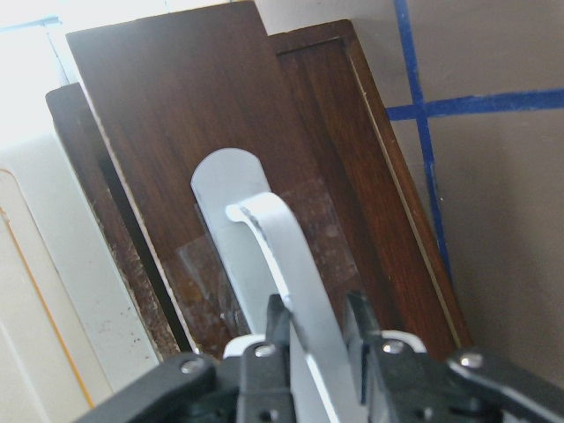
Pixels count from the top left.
The camera depth at point <423, 410> is 3 in.
Looking through the camera, point <211, 102> is about 7 in away.
The picture puts point <453, 283> at a depth of 12 in.
